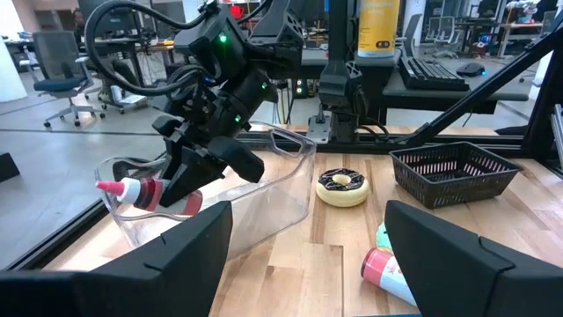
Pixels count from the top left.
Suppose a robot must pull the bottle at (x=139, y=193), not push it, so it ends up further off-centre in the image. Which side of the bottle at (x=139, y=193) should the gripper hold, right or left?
left
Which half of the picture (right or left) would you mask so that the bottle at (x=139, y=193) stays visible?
right
